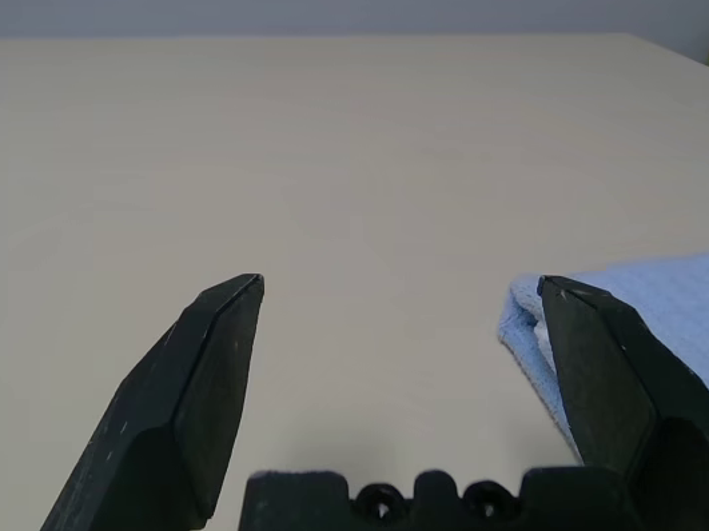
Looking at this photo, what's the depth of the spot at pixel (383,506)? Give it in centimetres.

approx. 6.8 centimetres

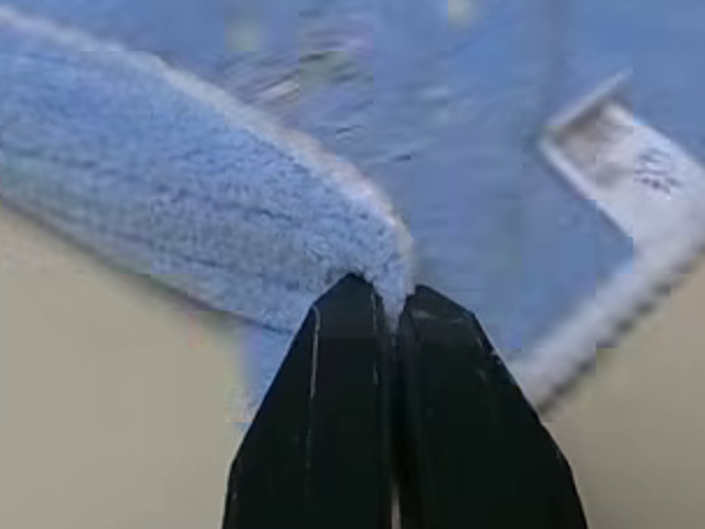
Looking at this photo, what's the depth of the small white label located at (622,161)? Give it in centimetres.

approx. 18.6 centimetres

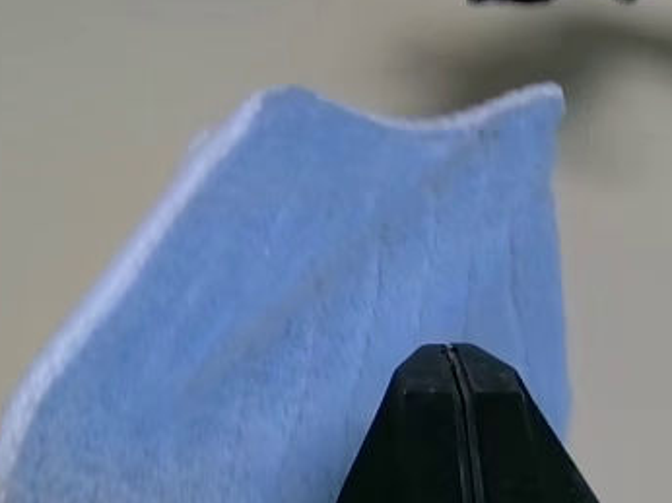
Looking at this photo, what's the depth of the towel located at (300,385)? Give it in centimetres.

approx. 17.0 centimetres

